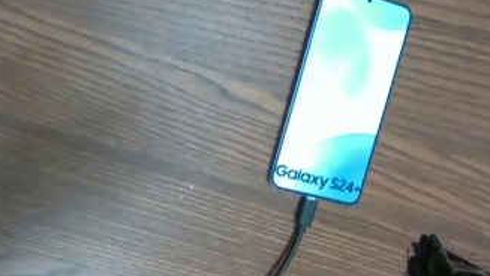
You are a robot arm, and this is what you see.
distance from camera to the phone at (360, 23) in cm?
36.1 cm

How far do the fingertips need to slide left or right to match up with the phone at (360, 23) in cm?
right: 13.1 cm

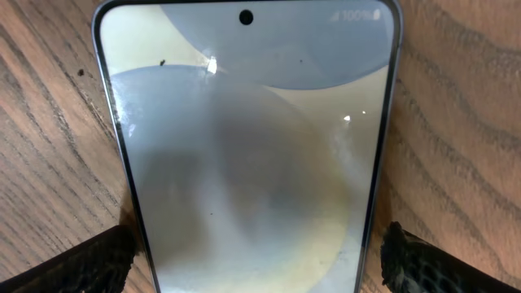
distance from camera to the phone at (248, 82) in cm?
7.1 cm

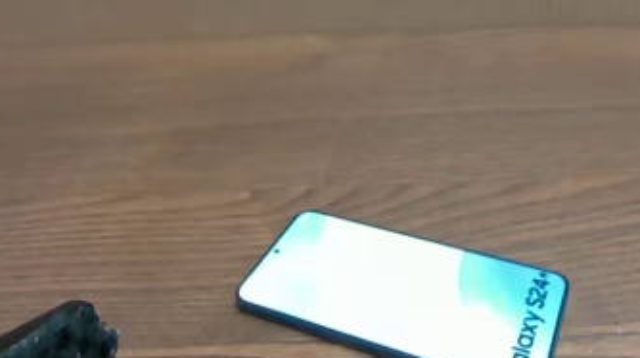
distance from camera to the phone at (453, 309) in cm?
29.9 cm

